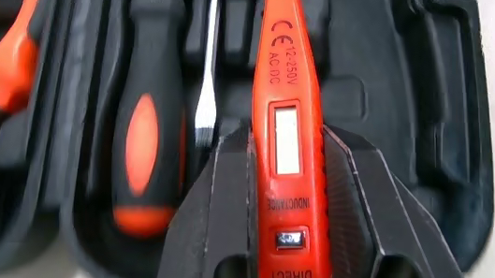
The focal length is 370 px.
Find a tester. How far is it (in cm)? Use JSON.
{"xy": [283, 53], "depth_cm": 10.3}
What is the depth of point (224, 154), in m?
0.077
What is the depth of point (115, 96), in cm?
12.6
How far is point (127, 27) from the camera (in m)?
0.134
